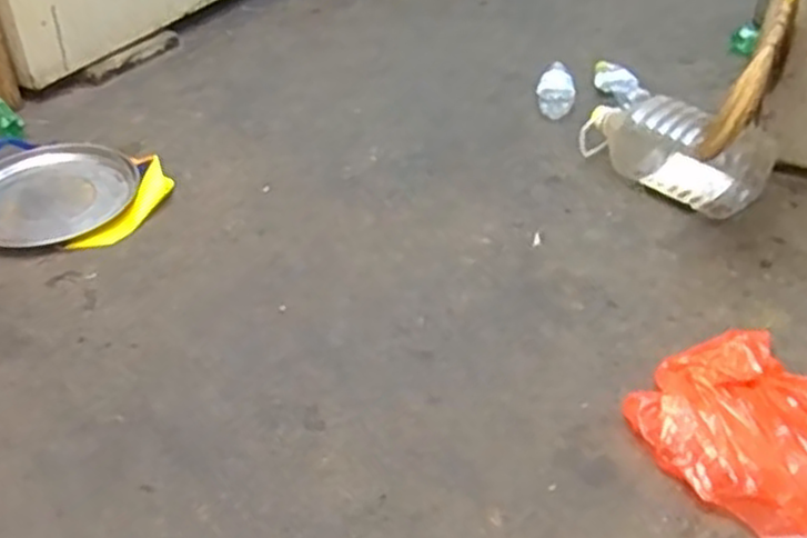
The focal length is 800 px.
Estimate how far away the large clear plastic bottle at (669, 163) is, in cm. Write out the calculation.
Endpoints: (597, 107), (765, 187)
Physical size ≈ 35.8 cm
Size in the image = sqrt((765 - 597)^2 + (187 - 107)^2) = 186 px
Distance = focal length * physical size / size in the image = 800 * 35.8 / 186 = 154.0 cm
